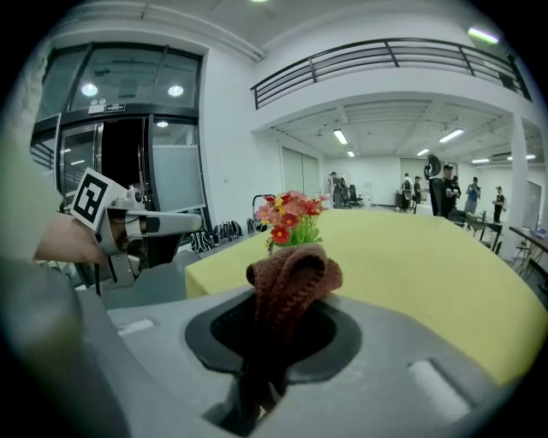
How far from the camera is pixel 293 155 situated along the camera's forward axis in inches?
177.88

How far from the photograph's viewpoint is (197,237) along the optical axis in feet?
6.584

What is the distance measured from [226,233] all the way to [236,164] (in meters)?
1.510

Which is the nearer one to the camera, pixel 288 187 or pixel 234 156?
pixel 234 156

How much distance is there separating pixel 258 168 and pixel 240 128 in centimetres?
102.4

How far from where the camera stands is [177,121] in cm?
175.5

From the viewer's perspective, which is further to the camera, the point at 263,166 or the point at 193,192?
the point at 263,166

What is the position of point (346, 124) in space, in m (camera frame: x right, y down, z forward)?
(1.757, -2.413, 2.534)

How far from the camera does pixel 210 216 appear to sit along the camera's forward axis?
2496 mm

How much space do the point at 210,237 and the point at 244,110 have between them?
2.942 meters

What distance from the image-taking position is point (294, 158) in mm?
4578

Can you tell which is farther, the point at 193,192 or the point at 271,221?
the point at 193,192

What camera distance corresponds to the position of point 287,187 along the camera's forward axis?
4470 mm

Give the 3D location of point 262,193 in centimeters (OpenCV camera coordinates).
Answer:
(-34.4, -72.2, 332.6)

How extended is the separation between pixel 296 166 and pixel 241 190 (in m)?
2.933

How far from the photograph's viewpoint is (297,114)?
2111 millimetres

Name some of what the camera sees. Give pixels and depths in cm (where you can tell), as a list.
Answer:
- flowers (291, 217): 22.1 cm
- brown knitted cloth (291, 276)

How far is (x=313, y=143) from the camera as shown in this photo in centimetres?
451.5
